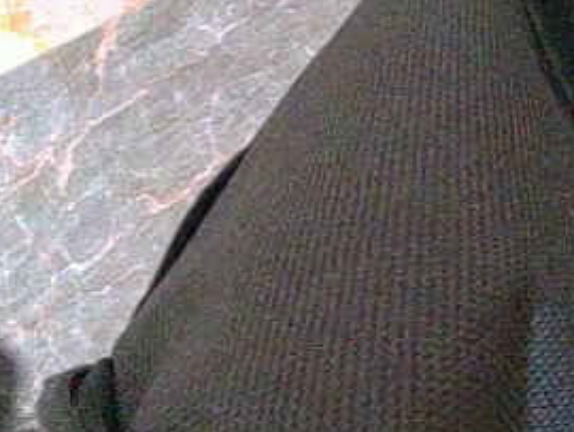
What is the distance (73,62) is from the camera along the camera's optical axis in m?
0.537

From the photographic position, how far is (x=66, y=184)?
510 millimetres

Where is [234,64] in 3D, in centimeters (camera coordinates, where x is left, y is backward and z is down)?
(2.6, -47.7, -8.2)

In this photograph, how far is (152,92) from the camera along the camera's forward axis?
1.638ft

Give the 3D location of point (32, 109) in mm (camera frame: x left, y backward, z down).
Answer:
(150, -542, -62)

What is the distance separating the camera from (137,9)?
527mm

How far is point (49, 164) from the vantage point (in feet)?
1.709

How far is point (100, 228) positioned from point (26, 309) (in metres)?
0.064

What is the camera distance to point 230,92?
0.472 metres

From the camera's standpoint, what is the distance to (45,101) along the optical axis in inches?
21.21

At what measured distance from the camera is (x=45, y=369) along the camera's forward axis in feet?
1.558

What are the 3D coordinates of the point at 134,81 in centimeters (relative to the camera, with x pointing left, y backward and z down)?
(8.4, -50.8, -7.5)

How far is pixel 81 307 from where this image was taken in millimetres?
478

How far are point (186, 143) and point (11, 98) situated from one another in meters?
0.139

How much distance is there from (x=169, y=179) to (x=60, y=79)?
113mm
